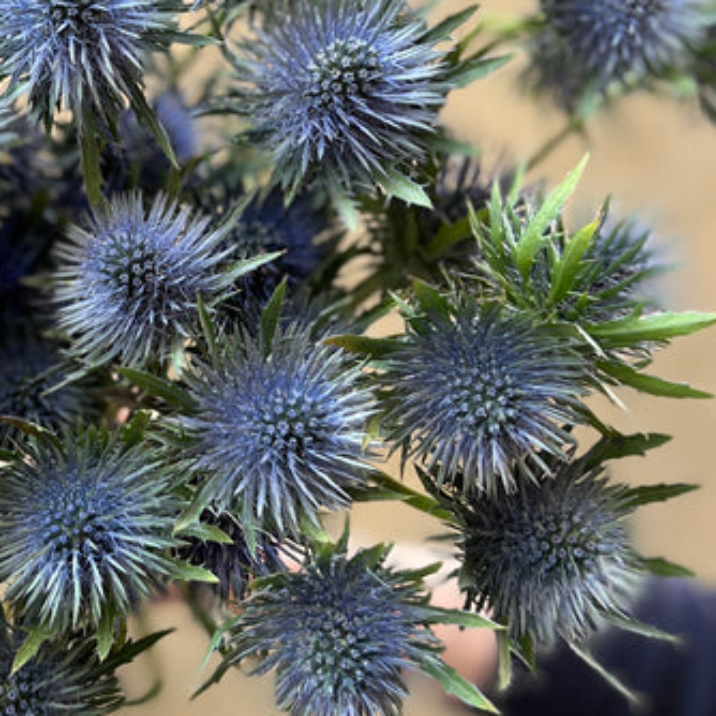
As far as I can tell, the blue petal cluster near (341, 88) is 38.7 cm from the camera.
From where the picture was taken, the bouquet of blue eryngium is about 39.1 cm away.
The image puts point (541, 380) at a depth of 36.8 cm.
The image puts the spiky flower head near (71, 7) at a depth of 37.6 cm.
